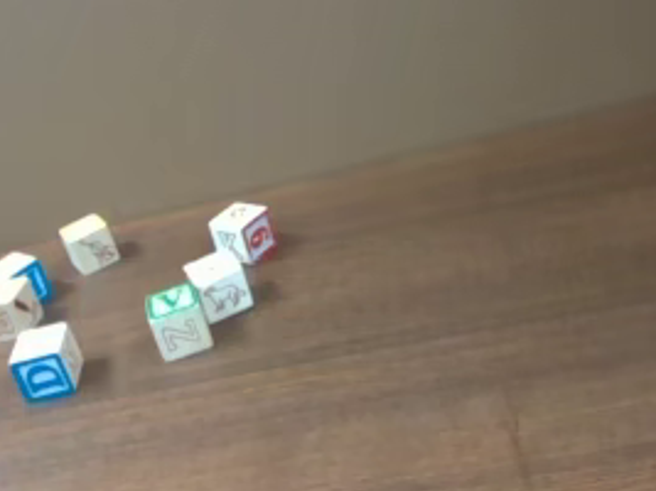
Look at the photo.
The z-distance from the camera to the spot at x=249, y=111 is 60.7 cm.
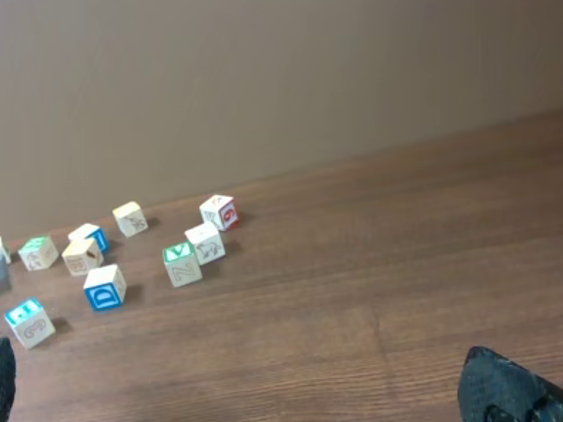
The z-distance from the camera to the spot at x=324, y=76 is 58.0 cm.
